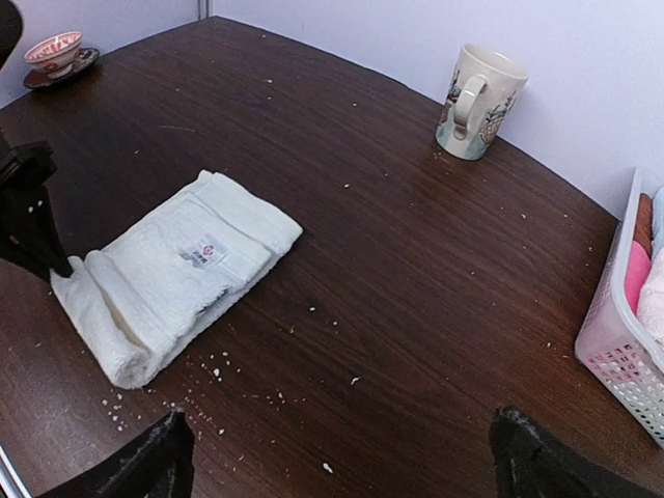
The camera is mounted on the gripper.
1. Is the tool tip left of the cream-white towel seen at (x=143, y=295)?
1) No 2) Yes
1
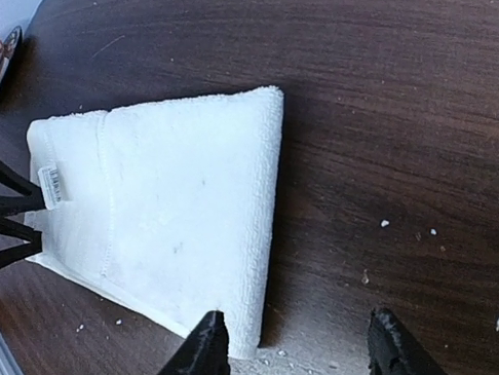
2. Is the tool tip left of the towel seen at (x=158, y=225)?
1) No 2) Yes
1
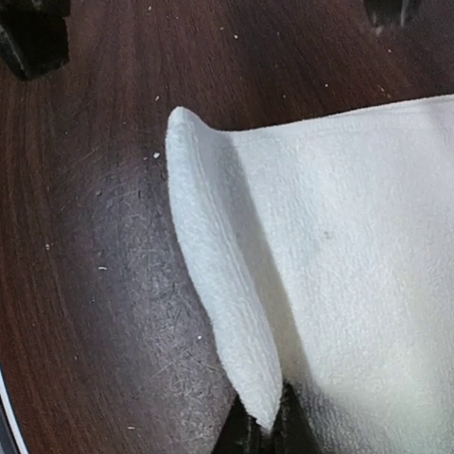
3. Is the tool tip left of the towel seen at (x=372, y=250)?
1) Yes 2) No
1
